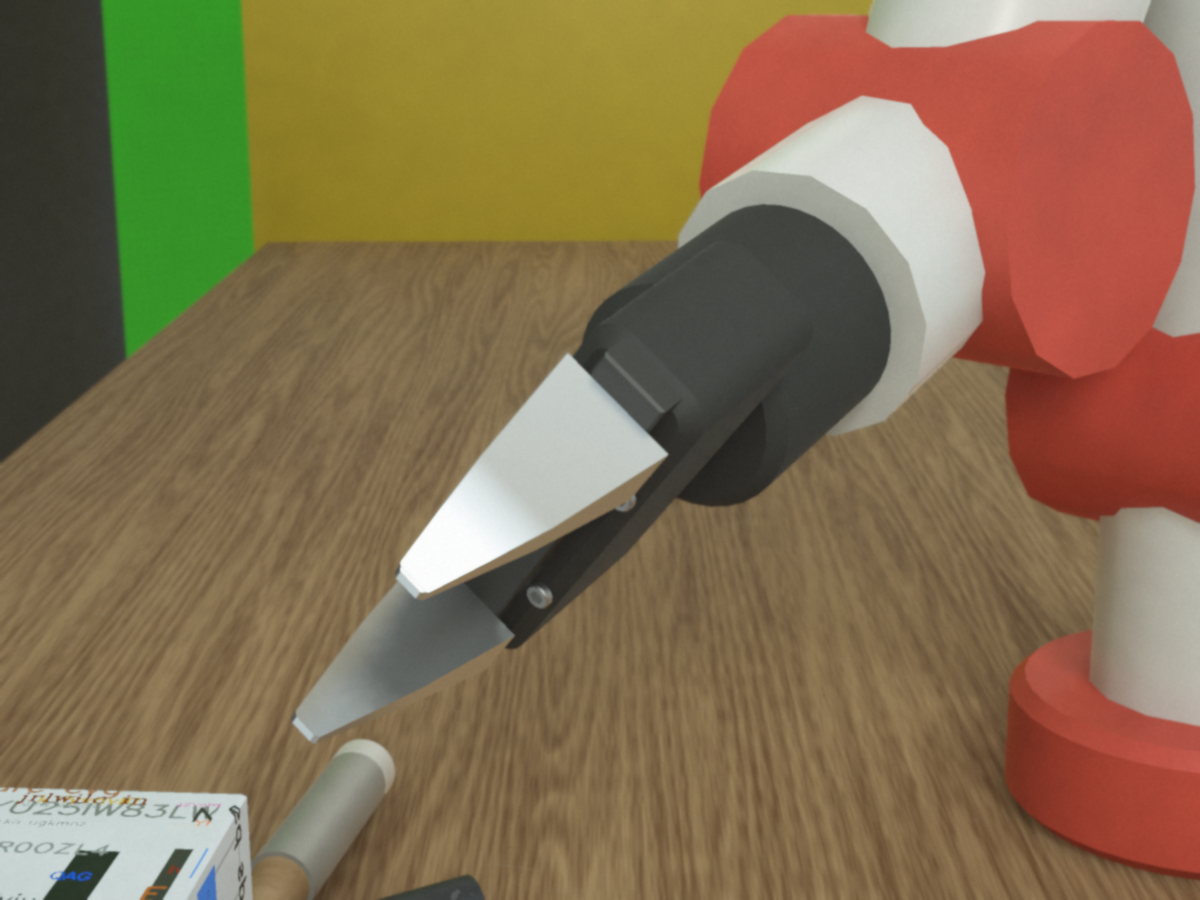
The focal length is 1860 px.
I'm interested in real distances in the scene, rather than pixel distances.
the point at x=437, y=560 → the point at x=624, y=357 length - 0.045 m
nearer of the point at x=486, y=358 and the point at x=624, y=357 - the point at x=624, y=357
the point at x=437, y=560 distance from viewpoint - 0.275 m
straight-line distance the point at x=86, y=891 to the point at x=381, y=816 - 0.209 m
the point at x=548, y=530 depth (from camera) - 0.284 m
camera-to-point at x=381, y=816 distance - 0.510 m
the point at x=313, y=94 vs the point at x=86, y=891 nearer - the point at x=86, y=891
